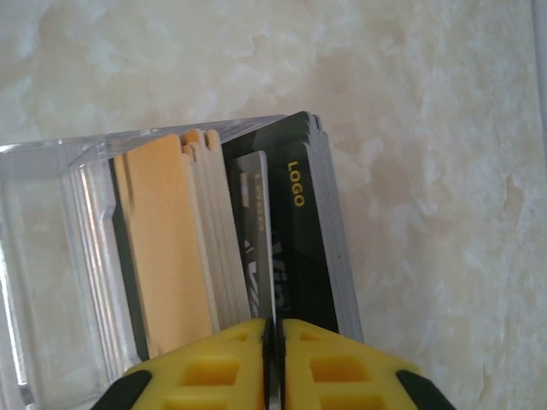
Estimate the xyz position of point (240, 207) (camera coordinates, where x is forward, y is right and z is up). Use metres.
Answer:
(0.117, -0.011, 0.001)

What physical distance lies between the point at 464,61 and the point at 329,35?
0.136 metres

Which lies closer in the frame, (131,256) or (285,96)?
(131,256)

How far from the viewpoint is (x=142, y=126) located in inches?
6.43

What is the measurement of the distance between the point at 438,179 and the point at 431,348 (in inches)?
4.82

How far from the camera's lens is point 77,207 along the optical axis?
5.78 inches

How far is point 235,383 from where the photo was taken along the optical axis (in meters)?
0.060

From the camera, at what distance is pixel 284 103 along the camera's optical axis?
7.82 inches

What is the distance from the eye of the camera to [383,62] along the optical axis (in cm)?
23.5

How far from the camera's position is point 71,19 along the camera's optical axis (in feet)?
0.502

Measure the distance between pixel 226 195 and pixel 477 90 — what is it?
0.270 meters

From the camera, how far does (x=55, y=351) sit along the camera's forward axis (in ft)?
0.461

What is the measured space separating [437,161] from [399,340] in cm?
13.3

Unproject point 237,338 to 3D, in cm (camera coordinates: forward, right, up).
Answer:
(7.9, -0.9, -3.1)

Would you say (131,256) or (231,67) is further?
(231,67)

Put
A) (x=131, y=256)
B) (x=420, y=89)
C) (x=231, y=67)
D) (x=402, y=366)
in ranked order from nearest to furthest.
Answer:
(x=402, y=366) → (x=131, y=256) → (x=231, y=67) → (x=420, y=89)

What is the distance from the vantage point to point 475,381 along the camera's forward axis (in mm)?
253

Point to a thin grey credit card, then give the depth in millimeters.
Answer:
[256,231], 112 millimeters
